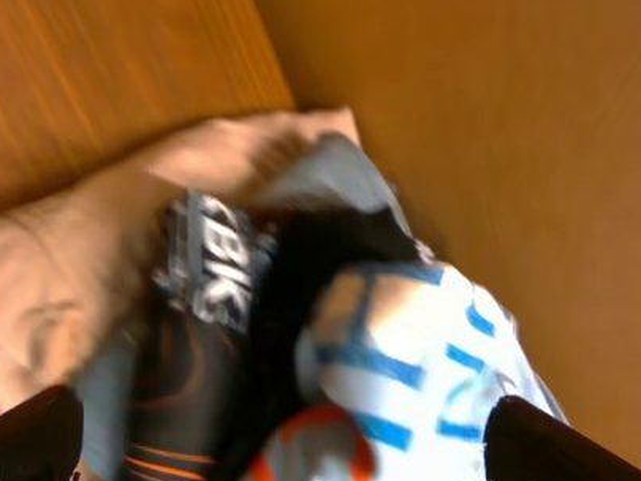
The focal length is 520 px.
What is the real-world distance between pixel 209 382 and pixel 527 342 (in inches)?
10.03

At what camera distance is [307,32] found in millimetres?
375

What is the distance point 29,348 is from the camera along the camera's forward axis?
20.6 cm

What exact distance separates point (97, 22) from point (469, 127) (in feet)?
0.762

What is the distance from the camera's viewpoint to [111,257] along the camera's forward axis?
226 millimetres

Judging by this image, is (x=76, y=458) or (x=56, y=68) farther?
(x=56, y=68)

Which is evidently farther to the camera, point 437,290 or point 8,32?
point 8,32

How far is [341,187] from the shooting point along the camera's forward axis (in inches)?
11.82

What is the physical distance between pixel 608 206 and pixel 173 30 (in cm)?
28.1

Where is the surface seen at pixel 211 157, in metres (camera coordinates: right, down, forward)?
(-0.063, -0.048, 0.292)

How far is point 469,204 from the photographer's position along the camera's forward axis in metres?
0.351

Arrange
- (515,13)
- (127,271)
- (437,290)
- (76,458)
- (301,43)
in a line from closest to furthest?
(76,458), (437,290), (127,271), (515,13), (301,43)

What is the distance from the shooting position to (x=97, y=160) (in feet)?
0.925

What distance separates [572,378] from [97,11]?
1.252 ft

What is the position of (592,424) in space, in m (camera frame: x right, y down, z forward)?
(0.186, 0.126, 0.364)

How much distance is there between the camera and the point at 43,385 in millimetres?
216

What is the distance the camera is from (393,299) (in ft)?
0.631

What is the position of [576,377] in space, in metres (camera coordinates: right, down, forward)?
(0.171, 0.092, 0.355)

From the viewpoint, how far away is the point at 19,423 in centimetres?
7.4

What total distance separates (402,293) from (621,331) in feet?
0.656

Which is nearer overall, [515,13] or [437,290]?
[437,290]

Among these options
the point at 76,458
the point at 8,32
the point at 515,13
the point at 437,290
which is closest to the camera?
the point at 76,458

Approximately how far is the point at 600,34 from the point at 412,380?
0.200m
